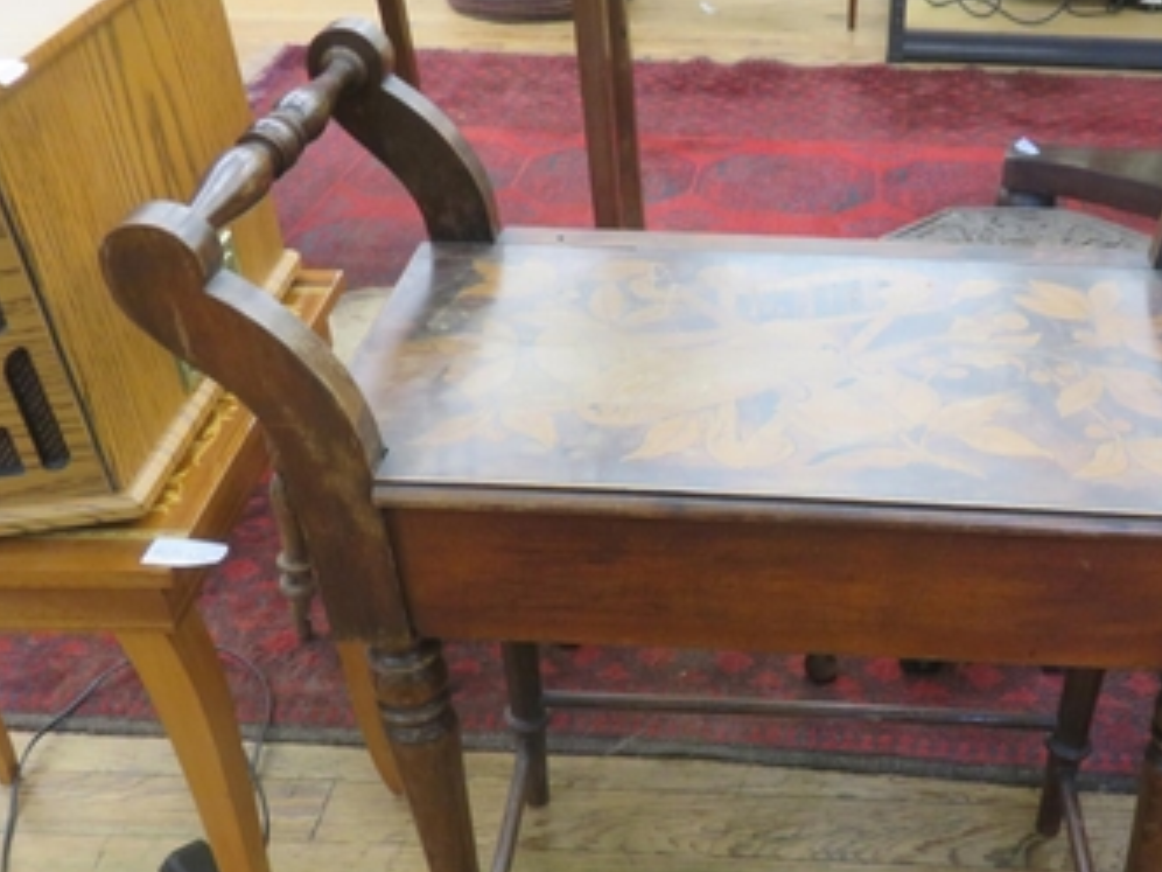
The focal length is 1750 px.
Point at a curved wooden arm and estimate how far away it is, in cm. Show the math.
Pixel: (278, 397)
Opposite edges: (145, 208), (411, 639)
Span in pixels = √((411 − 145)² + (639 − 208)²) = 506 px
Actual span ≈ 25.5 cm
Depth = focal length × actual span ÷ span in pixels = 1750 × 25.5 ÷ 506 = 88.2 cm
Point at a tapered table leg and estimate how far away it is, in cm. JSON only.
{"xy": [222, 796], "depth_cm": 112.4}
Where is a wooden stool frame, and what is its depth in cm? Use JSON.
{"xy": [680, 548], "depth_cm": 93.9}
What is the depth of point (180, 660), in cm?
105.2
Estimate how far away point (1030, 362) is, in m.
1.02
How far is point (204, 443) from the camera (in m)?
1.11
